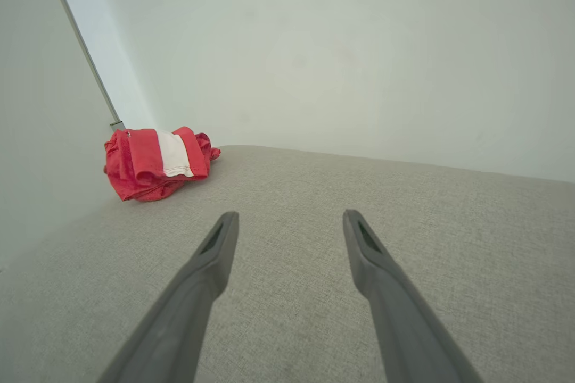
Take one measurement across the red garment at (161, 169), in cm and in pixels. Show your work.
Real span ≈ 11.2 cm
Edge pixels: (160, 131), (163, 198)
Span in pixels = √((163 - 160)² + (198 - 131)²) = 67 px
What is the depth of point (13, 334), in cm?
25.9
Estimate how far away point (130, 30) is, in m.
0.894
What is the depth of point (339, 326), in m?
0.188
